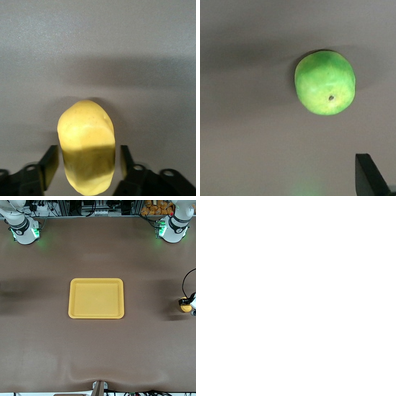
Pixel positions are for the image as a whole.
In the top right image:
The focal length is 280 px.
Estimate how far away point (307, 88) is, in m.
0.34
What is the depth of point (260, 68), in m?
0.40
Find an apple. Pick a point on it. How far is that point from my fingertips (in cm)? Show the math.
Where the fingertips would meet: pixel (273, 159), depth ≈ 16.4 cm
Apple: pixel (325, 82), depth ≈ 33.7 cm
Forward = object depth - fingertip depth = 33.7 - 16.4 = 17.3 cm
Right of the fingertips ≈ 5.2 cm
Down from the fingertips ≈ -3.0 cm
Distance = sqrt(forward^2 + right^2 + down^2) = sqrt(17.3^2 + 5.2^2 + (-3.0)^2) = 18.3 cm
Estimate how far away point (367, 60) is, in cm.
39.2
